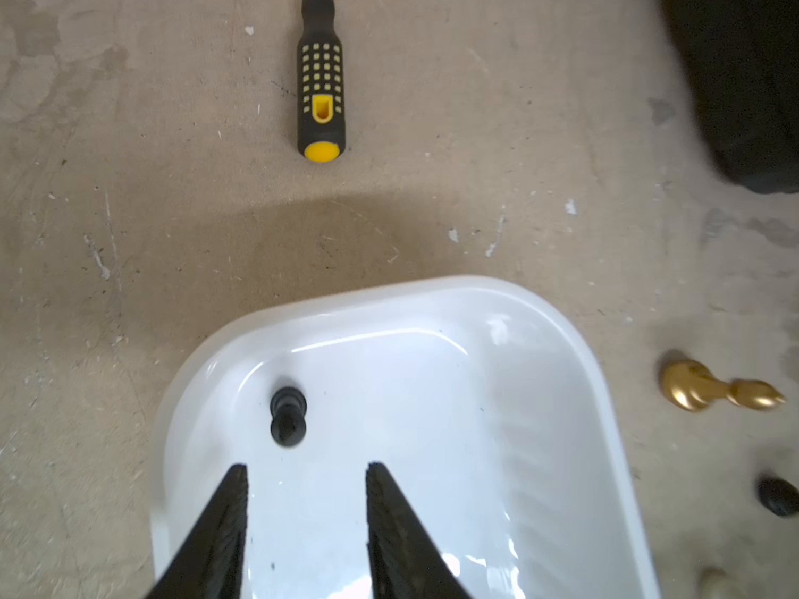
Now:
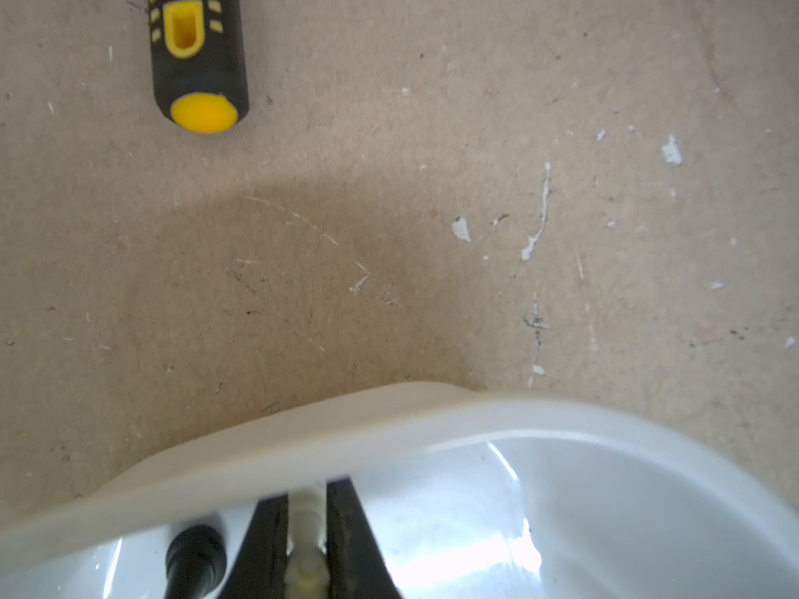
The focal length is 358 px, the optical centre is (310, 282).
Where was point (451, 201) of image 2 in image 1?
[449, 219]
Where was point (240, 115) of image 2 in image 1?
[338, 155]
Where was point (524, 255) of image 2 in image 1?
[487, 254]
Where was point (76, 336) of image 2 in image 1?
[221, 269]
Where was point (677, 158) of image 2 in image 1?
[573, 211]
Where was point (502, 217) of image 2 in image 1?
[476, 231]
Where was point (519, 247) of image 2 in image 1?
[484, 249]
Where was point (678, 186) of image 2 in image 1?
[572, 227]
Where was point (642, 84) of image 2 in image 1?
[556, 169]
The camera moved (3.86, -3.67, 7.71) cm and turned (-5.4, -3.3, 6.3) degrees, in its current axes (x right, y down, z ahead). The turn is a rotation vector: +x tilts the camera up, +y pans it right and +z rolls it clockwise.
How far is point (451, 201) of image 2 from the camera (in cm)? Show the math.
Same point in image 1: (449, 219)
Lens distortion: small
Without the rotation = (449, 219) rotated by (5.4, 3.3, -6.3) degrees = (467, 165)
Parallax in y = 165 - 201 = -36 px
Pixels from centre = 165 - 282 = -117 px
Depth = (focal length * move down - pixels from centre * move ahead) / parallax = (358 * (-3.67) - (-117) * 7.71) / (-36) = (-1313.86 - (-902.07)) / (-36) = -411.79 / (-36) = 11.4 cm
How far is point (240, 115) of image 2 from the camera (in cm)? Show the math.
Same point in image 1: (338, 155)
Lens distortion: small, but non-square pixels can throw off triangulation
Estimated depth: about 10.6 cm
